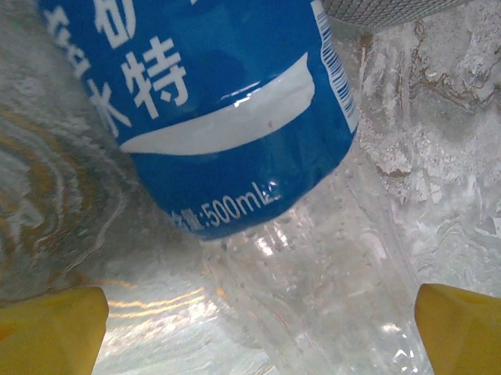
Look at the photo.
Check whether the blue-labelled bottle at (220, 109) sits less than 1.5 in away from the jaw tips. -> no
